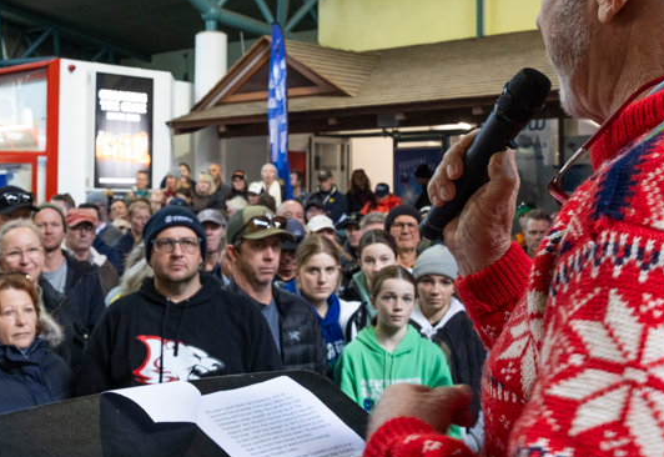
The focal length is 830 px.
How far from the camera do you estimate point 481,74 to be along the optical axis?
11.0 m

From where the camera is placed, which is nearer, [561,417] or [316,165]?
[561,417]

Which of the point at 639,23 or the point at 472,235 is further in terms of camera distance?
the point at 472,235

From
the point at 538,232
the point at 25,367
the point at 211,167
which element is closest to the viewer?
the point at 25,367

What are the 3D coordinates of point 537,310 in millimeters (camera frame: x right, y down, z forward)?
(199, 79, 891)

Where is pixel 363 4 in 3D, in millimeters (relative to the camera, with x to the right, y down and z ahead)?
(493, -3649, 13564)

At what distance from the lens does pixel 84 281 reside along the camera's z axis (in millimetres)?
4978

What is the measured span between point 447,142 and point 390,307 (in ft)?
26.0

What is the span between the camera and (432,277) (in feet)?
13.8

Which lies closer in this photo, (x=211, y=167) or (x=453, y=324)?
(x=453, y=324)

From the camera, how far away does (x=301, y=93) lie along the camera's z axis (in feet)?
39.6

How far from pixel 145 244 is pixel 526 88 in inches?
102

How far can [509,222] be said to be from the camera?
1.36 m

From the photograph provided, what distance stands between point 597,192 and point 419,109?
34.0 ft

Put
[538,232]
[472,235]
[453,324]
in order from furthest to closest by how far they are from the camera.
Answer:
1. [538,232]
2. [453,324]
3. [472,235]

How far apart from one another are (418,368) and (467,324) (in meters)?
0.62

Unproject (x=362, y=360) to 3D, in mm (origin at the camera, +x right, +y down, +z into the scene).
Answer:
(114, 554, 3665)

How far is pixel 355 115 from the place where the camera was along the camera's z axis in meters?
11.6

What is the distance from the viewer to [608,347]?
68 cm

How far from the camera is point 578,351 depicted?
0.70 meters

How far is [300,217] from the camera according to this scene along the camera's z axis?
24.5 ft

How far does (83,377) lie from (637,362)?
9.07 feet

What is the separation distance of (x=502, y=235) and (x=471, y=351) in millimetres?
2891
